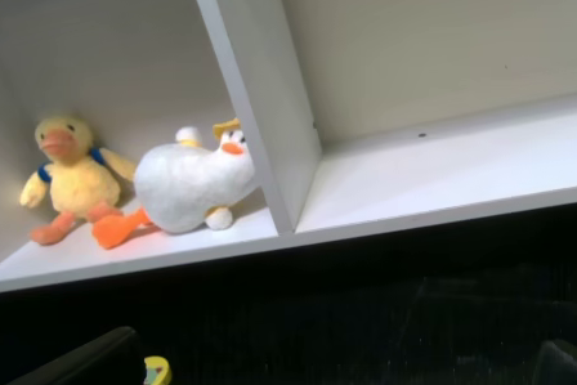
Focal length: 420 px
Prompt: In the camera image, which side of the hand is the white bird plush at pixel x=193, y=180 on: right or left?
Response: left

Prompt: Tell me: does a rightward step of the gripper take it toward the yellow duck plush at pixel x=76, y=179?
Response: no

Prompt: Would moving the gripper ahead by 31 inches leave its fingertips short of the yellow duck plush at pixel x=76, y=179?
Response: no

